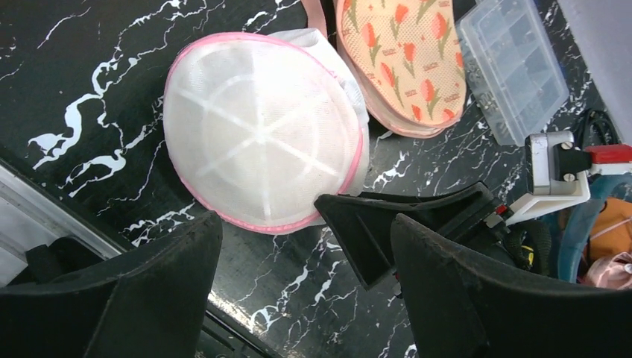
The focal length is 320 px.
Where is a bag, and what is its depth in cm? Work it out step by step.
Position in the image: (266, 117)
Edge pixels: (165, 138), (367, 127)
Size in pixels = √((367 - 165)² + (138 - 127)²) = 202 px
True size ≈ 16.3 cm
Depth = focal length · true size / size in pixels = 320 · 16.3 / 202 = 25.8 cm
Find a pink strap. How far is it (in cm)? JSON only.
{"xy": [312, 20], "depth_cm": 35.1}
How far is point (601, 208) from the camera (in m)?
0.464
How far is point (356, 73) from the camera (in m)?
0.342
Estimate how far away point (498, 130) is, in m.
0.473
